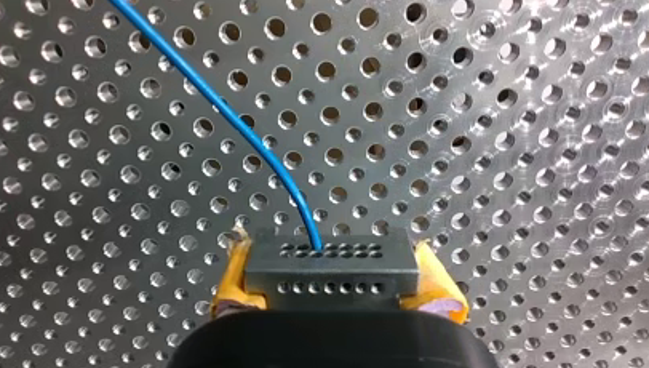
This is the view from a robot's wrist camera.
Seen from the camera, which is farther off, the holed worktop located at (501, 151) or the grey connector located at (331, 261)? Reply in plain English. I think the holed worktop.
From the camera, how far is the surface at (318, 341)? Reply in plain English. It's about 7.6 centimeters away.
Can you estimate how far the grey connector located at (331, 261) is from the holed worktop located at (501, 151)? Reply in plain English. It's about 14.4 centimeters.
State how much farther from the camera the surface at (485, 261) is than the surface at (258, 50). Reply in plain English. The surface at (485, 261) sits 3.3 centimeters further back.
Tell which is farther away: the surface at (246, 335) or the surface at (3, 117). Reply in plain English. The surface at (3, 117) is the farther one.
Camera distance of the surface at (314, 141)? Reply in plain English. Approximately 23.0 centimeters.
